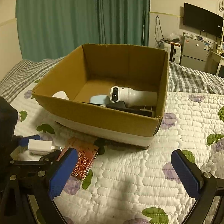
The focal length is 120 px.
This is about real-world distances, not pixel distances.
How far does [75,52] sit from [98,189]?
0.298m

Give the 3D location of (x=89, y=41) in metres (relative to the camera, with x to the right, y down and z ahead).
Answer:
(-0.411, -1.196, 1.698)

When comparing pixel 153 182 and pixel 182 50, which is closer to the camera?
pixel 153 182

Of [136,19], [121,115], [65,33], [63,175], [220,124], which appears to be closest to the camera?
[63,175]

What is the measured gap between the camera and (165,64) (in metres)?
0.202

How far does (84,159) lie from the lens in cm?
19.2

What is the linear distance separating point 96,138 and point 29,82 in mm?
360

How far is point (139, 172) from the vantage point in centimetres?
16.2

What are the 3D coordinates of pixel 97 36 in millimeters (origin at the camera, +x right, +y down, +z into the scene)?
(-309, -1450, 1916)

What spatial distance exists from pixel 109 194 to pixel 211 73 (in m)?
2.211

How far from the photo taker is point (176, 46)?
1238 millimetres

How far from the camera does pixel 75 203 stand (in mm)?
136

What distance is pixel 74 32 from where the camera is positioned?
1.288 metres

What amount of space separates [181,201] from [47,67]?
2.030 feet

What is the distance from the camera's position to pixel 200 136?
18.5 centimetres

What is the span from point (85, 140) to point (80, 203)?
0.124 metres

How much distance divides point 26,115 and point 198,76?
1.758ft

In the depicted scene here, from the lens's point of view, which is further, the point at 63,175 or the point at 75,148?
the point at 75,148

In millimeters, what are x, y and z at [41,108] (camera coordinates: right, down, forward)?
(-201, -13, 289)

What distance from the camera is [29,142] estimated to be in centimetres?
18.1

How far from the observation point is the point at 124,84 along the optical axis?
31.0cm

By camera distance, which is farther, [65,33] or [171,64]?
[65,33]

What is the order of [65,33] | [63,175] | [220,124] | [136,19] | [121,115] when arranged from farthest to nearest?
[136,19] → [65,33] → [220,124] → [121,115] → [63,175]
